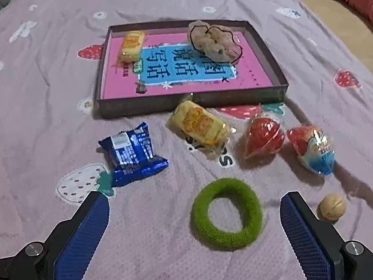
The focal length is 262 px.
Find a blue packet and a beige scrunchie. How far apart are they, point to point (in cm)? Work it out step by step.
Blue packet: pixel (134, 155), depth ≈ 30.7 cm
Beige scrunchie: pixel (214, 43), depth ≈ 46.0 cm
Difference in the image plane ≈ 21.4 cm
Depth difference = 46.0 − 30.7 = 15.3 cm
Straight-line distance = √(difference in the image plane² + depth difference²) = √(21.4² + 15.3²) = 26.3 cm
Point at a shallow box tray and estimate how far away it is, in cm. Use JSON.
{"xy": [187, 76], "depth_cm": 44.6}
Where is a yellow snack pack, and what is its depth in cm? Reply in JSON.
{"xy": [132, 45], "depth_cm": 45.9}
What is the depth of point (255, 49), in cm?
50.9
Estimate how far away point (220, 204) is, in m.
0.285
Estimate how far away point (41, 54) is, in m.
0.467
